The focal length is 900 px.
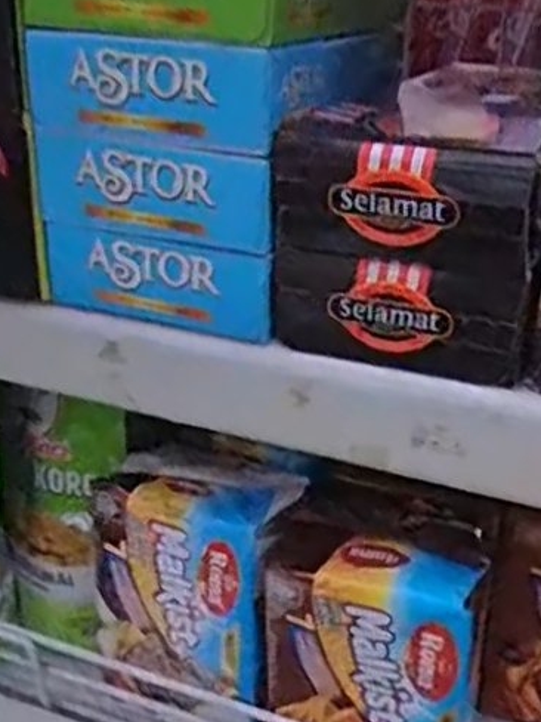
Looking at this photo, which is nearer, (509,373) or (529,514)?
(509,373)

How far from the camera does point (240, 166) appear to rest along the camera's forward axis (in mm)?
277

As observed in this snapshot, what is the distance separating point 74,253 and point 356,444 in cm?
11.8

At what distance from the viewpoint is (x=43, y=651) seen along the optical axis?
40.6 centimetres

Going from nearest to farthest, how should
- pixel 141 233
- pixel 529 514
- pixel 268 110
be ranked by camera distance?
pixel 268 110 → pixel 141 233 → pixel 529 514

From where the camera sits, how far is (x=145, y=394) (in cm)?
31.7

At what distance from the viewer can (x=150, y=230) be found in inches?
11.79

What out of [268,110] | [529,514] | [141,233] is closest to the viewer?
[268,110]

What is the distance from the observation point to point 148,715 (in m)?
0.40

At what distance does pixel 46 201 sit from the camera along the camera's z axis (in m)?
0.31

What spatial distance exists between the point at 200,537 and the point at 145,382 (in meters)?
0.07

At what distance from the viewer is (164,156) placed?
286mm

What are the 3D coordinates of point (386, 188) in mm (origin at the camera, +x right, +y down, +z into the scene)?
(34, -50, 263)

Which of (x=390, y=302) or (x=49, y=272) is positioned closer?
(x=390, y=302)

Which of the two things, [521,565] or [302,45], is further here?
[521,565]

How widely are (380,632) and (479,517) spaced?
0.240ft

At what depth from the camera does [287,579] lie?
33.4 centimetres

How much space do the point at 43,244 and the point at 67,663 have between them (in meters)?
0.20

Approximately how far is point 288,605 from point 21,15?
22.6 centimetres

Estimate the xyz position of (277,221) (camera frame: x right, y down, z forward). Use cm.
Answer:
(0.2, -4.4, 28.4)

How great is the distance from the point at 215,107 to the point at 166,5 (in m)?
0.03

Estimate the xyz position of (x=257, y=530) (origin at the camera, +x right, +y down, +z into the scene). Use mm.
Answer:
(-5, 66, 349)

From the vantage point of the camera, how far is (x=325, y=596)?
1.064 feet
